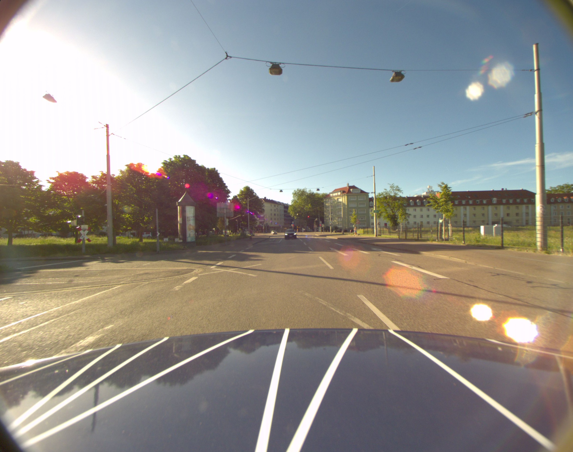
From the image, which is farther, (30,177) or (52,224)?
(30,177)

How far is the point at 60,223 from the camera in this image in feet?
81.4

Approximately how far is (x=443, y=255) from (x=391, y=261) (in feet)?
10.9

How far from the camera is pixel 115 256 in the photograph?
14923mm

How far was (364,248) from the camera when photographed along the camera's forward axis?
15.9 m

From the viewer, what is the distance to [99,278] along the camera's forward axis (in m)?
7.81

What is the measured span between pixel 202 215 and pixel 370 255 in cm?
3026

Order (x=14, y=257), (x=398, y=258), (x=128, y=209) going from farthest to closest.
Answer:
(x=128, y=209) > (x=14, y=257) > (x=398, y=258)

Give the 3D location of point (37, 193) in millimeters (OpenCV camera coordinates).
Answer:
(-35439, -4970, 28562)

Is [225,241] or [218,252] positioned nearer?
[218,252]

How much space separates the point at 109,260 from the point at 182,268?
27.0ft

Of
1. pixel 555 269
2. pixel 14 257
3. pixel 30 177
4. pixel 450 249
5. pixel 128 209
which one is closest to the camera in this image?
pixel 555 269

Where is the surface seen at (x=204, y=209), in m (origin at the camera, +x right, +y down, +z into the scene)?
(-15.30, -3.42, 37.20)

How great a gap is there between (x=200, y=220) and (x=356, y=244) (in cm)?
2628

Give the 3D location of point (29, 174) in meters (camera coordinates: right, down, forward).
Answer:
(-33.72, -7.02, 26.34)

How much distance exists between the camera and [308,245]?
1955 centimetres

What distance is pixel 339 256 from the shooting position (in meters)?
11.4

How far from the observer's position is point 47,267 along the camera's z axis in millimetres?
10905

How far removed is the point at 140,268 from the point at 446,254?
15.8 meters

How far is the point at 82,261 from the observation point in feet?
44.4

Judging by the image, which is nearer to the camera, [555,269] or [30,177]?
[555,269]

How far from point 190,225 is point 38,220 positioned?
88.6 feet

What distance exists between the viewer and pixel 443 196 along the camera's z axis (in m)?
17.8
